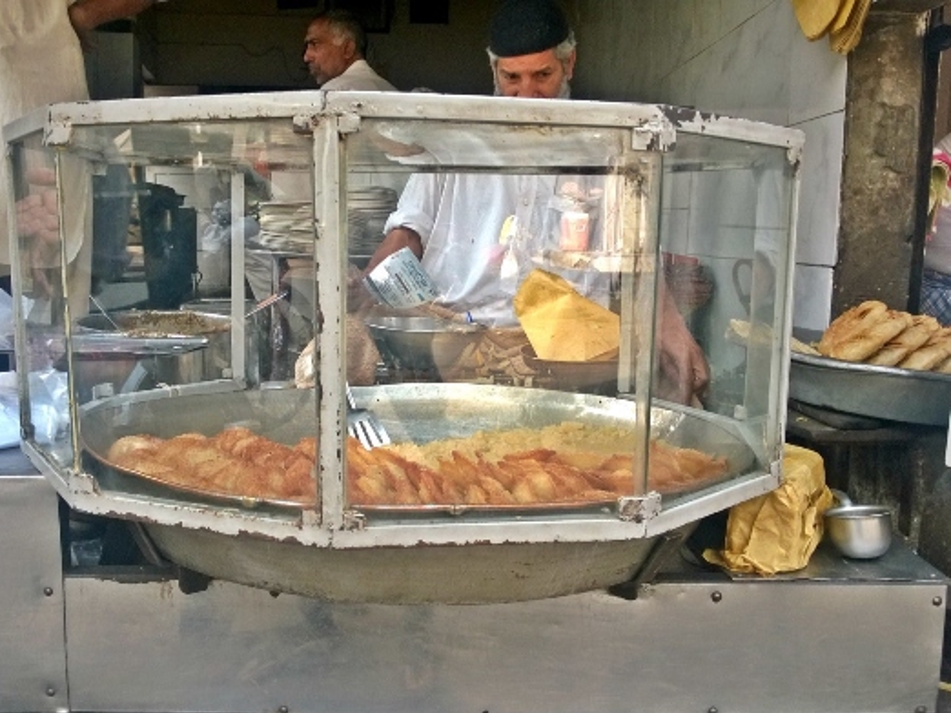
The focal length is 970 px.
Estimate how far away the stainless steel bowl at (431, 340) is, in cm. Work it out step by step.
Edge pixels: (367, 324), (482, 328)
Real span ~ 22.7 cm
Span in pixels = sqrt((482 - 367)**2 + (328 - 324)**2) = 115 px
Distance = focal length * real span / span in pixels = 970 * 22.7 / 115 = 191.5 cm
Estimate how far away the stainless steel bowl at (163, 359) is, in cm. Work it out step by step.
Edge pixels: (76, 358), (230, 337)
Real span ~ 31.6 cm
Span in pixels = sqrt((230 - 76)**2 + (358 - 337)**2) = 155 px
Distance = focal length * real span / span in pixels = 970 * 31.6 / 155 = 197.8 cm
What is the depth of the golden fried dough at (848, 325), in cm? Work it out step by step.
Edge pixels: (818, 351), (883, 303)
Real span ~ 19.0 cm
Span in pixels = sqrt((883 - 818)**2 + (351 - 303)**2) = 81 px
Distance = focal length * real span / span in pixels = 970 * 19.0 / 81 = 227.5 cm
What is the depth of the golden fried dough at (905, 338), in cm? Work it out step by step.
Edge pixels: (881, 365), (931, 317)
Real span ~ 15.7 cm
Span in pixels = sqrt((931 - 881)**2 + (365 - 317)**2) = 69 px
Distance = focal length * real span / span in pixels = 970 * 15.7 / 69 = 220.7 cm
